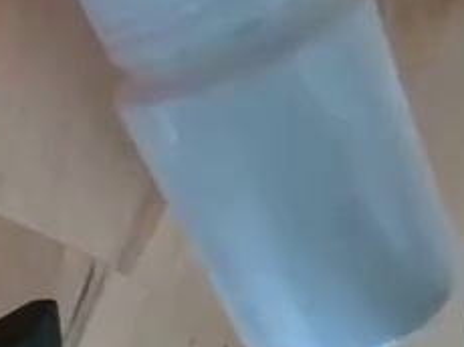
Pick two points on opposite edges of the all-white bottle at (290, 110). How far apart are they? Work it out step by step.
True size ≈ 3.8 cm
Endpoints: (154, 175), (394, 61)
Size in the image = √((394 − 154)² + (175 − 61)²) = 266 px
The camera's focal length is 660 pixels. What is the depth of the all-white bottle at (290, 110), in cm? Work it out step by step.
Depth = focal length × true size ÷ size in the image = 660 × 3.8 ÷ 266 = 9.4 cm
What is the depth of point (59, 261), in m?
0.145
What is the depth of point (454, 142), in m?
0.123
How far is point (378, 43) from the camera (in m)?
0.089
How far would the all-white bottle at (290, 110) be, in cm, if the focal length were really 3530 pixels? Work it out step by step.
Depth = focal length × true size ÷ size in the image = 3530 × 3.8 ÷ 266 = 50.4 cm
